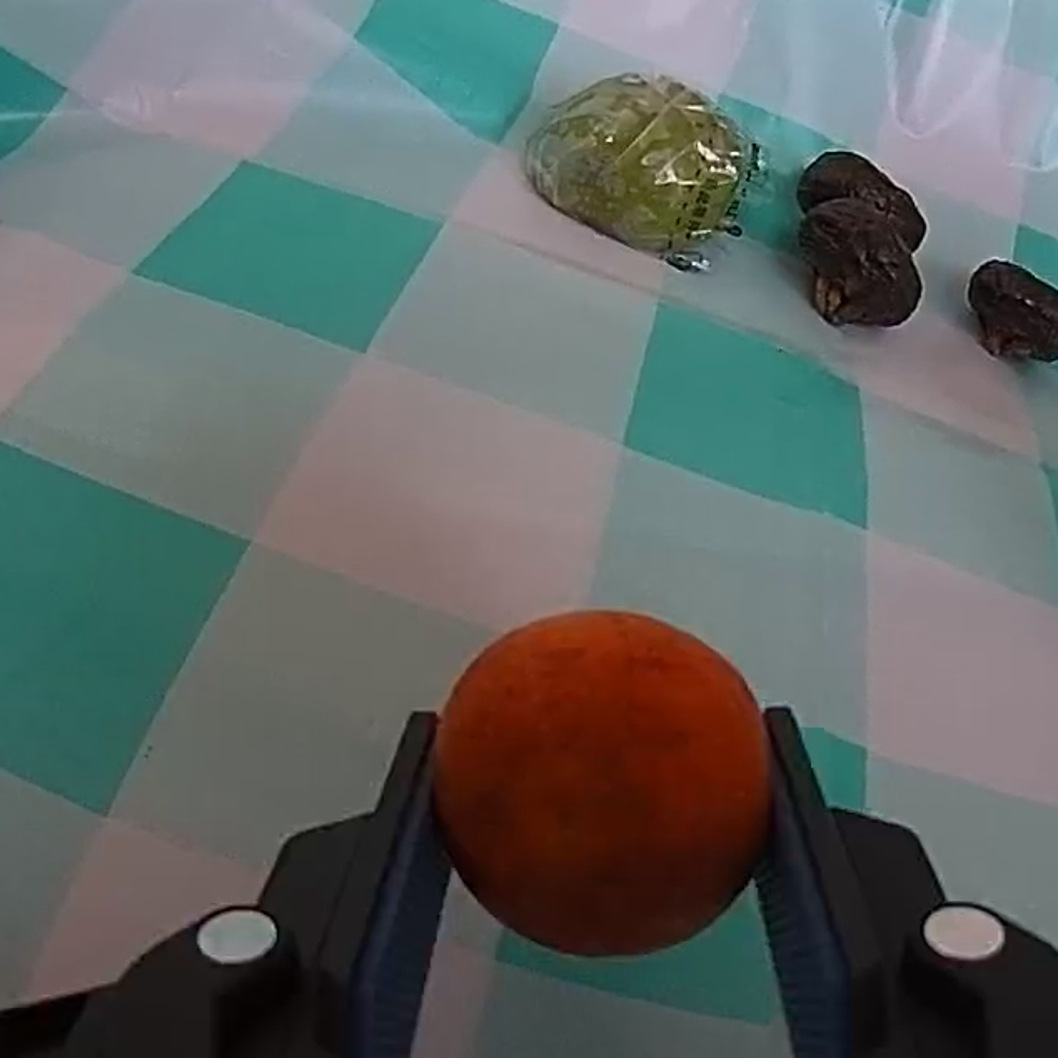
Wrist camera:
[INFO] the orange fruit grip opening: 0.033m
